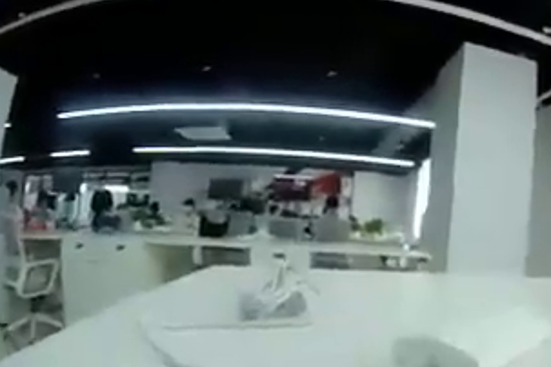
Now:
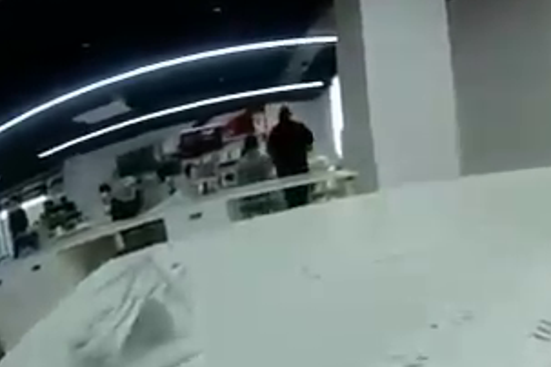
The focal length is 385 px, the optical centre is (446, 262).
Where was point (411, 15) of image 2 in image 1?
[503, 119]
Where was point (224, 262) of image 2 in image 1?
[326, 290]
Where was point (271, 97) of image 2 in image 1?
[363, 165]
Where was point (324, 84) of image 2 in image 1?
[415, 165]
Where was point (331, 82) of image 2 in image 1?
[422, 165]
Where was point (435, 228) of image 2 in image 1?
[477, 301]
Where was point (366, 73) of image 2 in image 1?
[454, 164]
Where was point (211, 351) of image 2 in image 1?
[329, 325]
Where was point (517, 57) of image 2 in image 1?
out of view
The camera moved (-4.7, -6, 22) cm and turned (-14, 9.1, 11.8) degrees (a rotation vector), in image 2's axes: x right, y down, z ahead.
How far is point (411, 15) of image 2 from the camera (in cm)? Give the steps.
In image 1: (503, 119)
Lens distortion: too large to triangulate
Depth ~ 248.9 cm
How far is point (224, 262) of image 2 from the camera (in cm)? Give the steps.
In image 1: (326, 290)
Lens distortion: too large to triangulate
Depth ~ 46.9 cm
